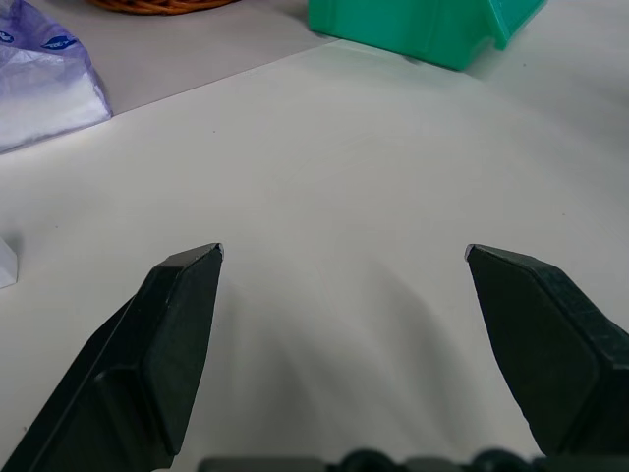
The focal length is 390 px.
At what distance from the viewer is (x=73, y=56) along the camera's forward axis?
20.9 centimetres

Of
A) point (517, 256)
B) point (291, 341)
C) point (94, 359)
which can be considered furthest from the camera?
point (291, 341)

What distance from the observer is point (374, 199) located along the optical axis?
186 millimetres

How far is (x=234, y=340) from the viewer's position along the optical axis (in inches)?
5.38

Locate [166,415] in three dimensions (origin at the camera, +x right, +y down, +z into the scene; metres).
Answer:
(-0.025, 0.030, 0.065)

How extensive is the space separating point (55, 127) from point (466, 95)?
24.4 cm

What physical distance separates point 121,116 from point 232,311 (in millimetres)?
165

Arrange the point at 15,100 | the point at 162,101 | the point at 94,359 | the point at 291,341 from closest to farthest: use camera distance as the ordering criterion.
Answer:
1. the point at 94,359
2. the point at 291,341
3. the point at 15,100
4. the point at 162,101

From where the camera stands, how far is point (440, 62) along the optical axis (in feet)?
0.910

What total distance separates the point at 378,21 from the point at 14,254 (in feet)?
0.885

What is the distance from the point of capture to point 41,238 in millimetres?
170

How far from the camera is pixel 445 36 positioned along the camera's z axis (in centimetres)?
26.3

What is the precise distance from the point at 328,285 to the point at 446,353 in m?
0.049

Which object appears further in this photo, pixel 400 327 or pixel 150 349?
pixel 400 327

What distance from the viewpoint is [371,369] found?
5.13 inches

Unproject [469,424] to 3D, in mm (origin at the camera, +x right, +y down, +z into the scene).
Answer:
(47, 57, 117)

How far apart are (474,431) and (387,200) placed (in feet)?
0.341

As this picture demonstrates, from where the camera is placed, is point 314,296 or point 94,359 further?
point 314,296

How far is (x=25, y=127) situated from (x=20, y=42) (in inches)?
1.81

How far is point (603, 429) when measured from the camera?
61mm

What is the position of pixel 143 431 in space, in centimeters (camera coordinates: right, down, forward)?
(-2.9, 3.3, 6.5)

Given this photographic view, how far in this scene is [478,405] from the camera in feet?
0.397

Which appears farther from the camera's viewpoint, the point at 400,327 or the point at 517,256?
the point at 400,327
